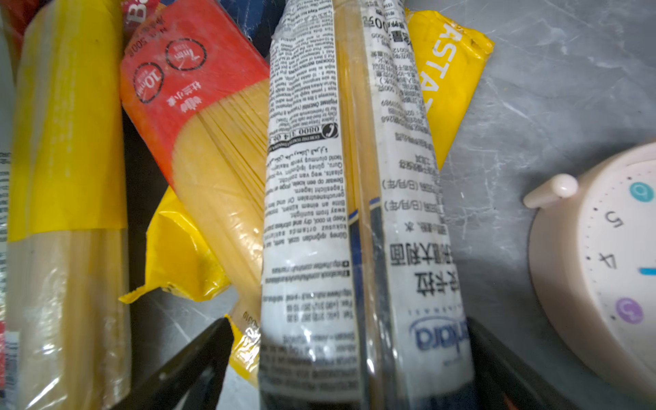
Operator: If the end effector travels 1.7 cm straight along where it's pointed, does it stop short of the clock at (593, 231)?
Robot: yes
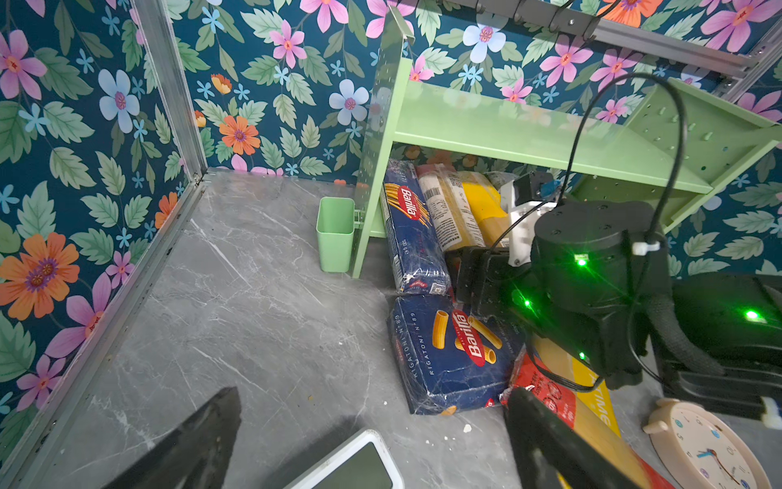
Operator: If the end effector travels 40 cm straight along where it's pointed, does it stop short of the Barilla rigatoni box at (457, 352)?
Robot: no
